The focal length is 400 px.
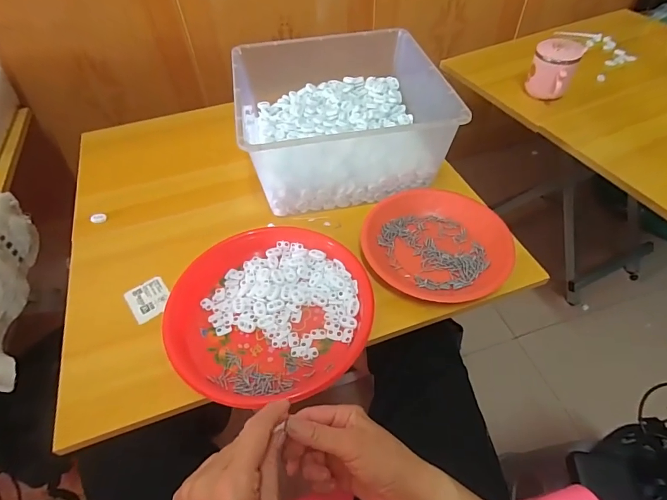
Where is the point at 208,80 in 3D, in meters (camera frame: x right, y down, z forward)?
(-0.286, -0.387, 0.903)

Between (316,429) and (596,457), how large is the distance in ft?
1.374

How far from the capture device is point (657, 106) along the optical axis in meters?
0.813

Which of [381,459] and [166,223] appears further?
[166,223]

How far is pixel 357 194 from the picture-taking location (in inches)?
22.84

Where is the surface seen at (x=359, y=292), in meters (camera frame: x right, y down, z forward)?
(0.032, 0.053, 0.486)

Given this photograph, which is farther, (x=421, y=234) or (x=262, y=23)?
(x=262, y=23)

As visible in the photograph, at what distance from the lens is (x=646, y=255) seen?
1.056m

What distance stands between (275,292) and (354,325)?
106 mm

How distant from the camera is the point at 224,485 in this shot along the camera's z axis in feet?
0.881

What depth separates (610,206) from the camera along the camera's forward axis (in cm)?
106.3

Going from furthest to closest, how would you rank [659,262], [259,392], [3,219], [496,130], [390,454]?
[496,130] → [659,262] → [3,219] → [259,392] → [390,454]

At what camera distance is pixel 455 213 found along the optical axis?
0.568 m

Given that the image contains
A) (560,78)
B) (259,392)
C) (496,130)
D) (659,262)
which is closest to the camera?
(259,392)

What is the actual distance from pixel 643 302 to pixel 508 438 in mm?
546

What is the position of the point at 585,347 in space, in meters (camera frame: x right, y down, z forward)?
(0.654, 0.252, 1.025)

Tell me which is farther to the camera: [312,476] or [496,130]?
[496,130]

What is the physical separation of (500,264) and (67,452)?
20.74 inches

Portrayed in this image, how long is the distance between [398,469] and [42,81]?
981 millimetres

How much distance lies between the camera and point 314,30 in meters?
0.919

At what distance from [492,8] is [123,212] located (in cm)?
99.3

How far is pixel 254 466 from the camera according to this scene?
0.282 meters

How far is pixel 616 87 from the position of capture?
0.872 m
